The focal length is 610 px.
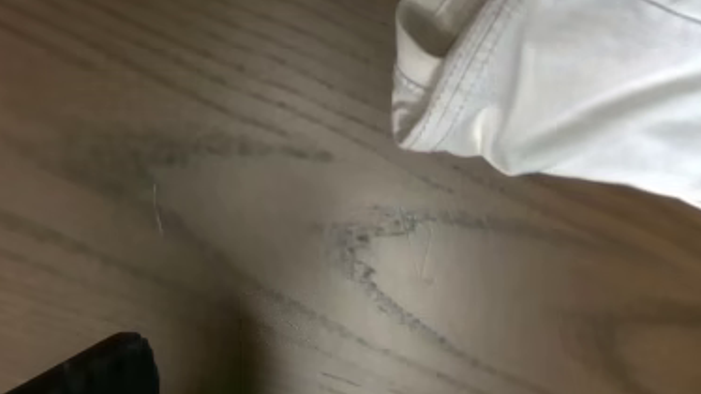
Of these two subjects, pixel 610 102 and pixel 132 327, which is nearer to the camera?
pixel 610 102

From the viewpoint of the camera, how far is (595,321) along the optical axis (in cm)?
24.7

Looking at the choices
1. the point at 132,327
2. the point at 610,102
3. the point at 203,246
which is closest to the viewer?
the point at 610,102

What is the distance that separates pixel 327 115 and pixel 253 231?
57mm

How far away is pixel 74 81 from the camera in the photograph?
9.15 inches

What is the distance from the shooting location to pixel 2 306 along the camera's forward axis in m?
0.28

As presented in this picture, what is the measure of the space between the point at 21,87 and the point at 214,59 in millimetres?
72

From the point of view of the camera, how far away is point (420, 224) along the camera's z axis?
0.781 feet

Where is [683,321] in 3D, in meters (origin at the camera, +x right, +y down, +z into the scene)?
(0.139, 0.053, 0.241)

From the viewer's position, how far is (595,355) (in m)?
0.25

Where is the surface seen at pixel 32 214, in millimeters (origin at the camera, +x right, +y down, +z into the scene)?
(-122, 6, 259)

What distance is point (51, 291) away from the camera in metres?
0.27

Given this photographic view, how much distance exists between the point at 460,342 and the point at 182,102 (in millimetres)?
146

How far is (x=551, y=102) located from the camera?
0.615 feet

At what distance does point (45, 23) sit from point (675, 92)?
217 millimetres

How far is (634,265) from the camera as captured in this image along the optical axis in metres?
0.23

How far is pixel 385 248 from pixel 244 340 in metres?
0.07

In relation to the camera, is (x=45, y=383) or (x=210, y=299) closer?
(x=45, y=383)

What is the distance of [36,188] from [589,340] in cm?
22.9

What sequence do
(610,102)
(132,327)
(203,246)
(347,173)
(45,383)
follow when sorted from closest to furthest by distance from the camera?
(45,383), (610,102), (347,173), (203,246), (132,327)

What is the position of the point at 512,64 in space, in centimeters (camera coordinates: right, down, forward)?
(5.0, -4.1, 18.1)

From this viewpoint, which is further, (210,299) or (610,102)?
(210,299)

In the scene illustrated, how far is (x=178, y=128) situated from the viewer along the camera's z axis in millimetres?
235
